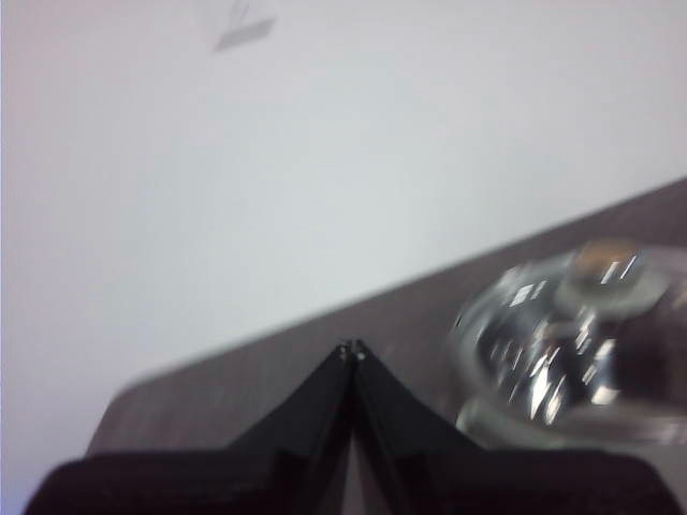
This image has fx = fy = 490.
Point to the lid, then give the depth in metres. (569, 343), 0.45 m
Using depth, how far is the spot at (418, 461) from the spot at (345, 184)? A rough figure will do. It comes to 0.75 m.
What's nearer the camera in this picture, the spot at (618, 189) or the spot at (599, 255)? The spot at (599, 255) is closer.
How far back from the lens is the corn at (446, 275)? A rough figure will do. The camera can't see the corn from here.
